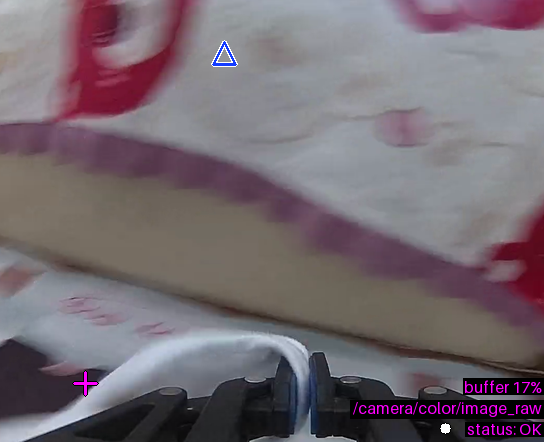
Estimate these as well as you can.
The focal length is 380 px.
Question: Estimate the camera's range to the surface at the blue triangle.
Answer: 43.3 cm.

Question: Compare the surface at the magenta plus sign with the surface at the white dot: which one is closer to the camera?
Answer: The surface at the white dot.

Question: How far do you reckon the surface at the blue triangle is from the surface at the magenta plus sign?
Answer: 39.0 cm.

